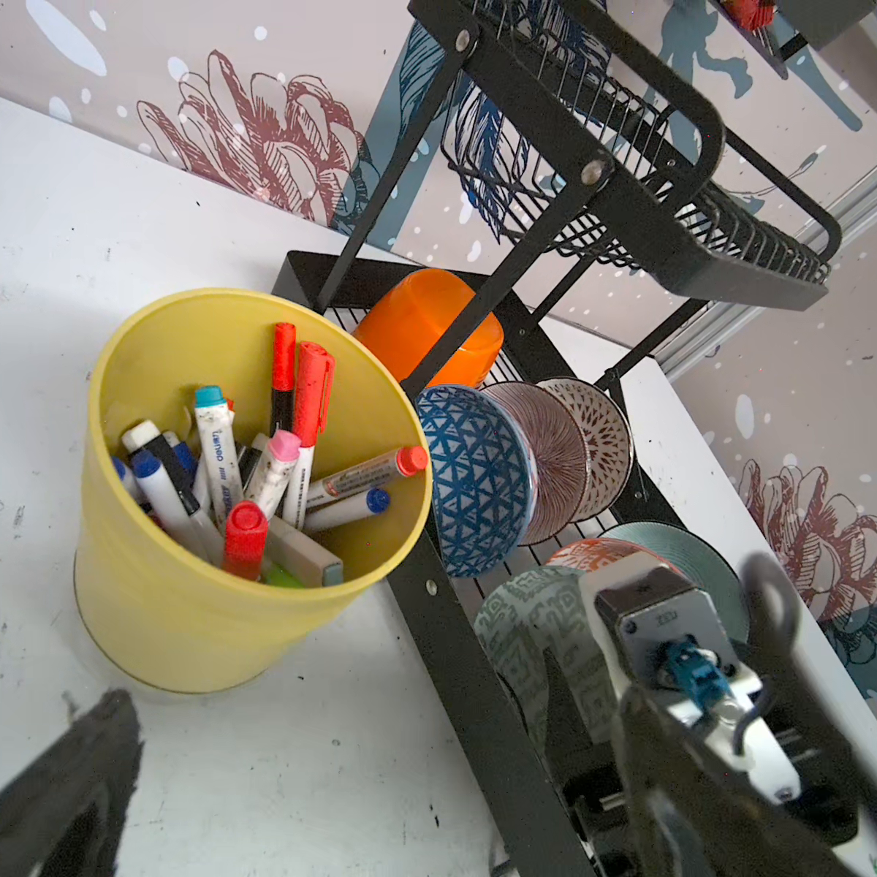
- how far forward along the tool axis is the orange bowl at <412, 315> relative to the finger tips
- 29.6 centimetres
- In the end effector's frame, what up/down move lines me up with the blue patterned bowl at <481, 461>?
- Down by 7.1 centimetres
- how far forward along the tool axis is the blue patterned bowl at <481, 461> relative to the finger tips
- 21.0 centimetres
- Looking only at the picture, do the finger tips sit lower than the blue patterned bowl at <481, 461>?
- Yes
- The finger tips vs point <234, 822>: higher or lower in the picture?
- Higher
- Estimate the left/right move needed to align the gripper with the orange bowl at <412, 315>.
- Right by 3.3 centimetres
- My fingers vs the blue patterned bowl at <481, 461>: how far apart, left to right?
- Right by 7.2 centimetres
